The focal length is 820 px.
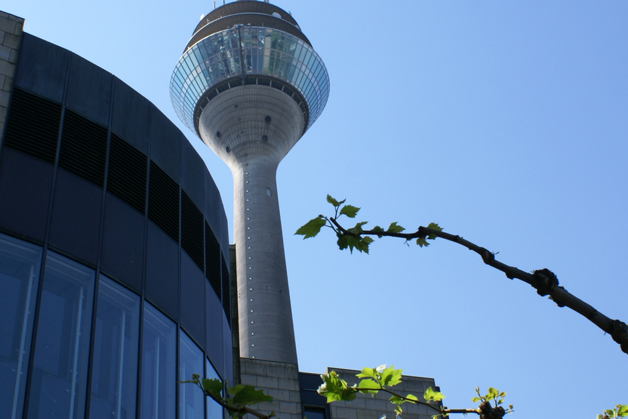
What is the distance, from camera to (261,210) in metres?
59.3

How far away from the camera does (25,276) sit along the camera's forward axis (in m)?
14.8

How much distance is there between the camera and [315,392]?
30.5m

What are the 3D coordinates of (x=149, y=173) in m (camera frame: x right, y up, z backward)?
(-3.86, 0.85, -19.04)

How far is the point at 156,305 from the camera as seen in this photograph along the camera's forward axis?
17.4 meters

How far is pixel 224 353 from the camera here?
20905 mm

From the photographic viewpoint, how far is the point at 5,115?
16.1 meters

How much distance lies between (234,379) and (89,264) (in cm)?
1148

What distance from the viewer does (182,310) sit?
18.5 m

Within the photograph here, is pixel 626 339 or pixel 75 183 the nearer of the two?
pixel 626 339

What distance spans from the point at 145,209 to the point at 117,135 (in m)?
1.82

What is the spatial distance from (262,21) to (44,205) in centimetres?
5685

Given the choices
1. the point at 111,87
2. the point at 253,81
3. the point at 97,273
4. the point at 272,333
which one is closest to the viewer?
the point at 97,273

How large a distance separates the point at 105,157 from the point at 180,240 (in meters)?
2.86

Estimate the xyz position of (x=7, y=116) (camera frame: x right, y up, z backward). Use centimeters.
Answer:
(-618, 187, -1619)

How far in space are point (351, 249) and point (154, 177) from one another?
13.6m

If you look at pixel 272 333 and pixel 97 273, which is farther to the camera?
pixel 272 333

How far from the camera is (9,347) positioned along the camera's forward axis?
539 inches

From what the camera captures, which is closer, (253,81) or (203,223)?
(203,223)

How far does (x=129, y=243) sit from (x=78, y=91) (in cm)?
373

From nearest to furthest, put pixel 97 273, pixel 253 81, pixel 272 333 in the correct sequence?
pixel 97 273 → pixel 272 333 → pixel 253 81

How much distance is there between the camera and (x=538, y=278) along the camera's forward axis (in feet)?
16.0

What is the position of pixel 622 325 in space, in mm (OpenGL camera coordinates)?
(1715, -644, -4716)
